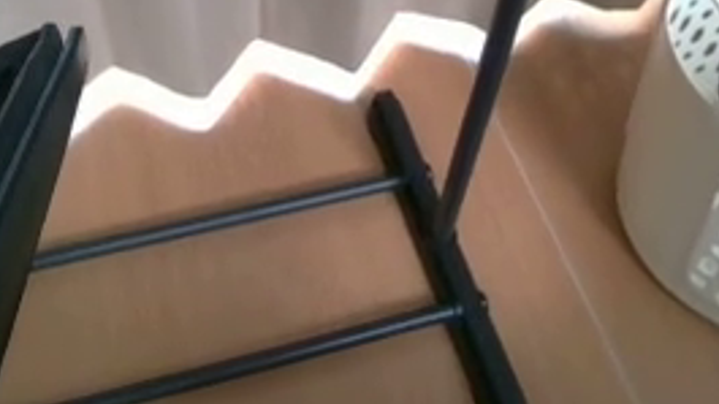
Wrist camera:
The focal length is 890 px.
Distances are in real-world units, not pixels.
I want to know how far point (259, 315) is from point (560, 202). Tell me briefly.
=> roughly 15 inches
Where along the depth axis is point (183, 61), counting from the camera? Tell me briefly.
=> About 40 inches.
need distance point (183, 61) to point (579, 166)
Tell me briefly.
=> Estimated: 20 inches.
Estimate the distance that separates point (153, 93) and point (522, 326). Tell me briefly.
=> Roughly 20 inches in a straight line.
camera to point (259, 315) longer than camera to point (579, 166)? Return a boolean.
=> false
i need the depth for point (69, 367)
Tell me briefly.
=> About 36 inches from the camera.
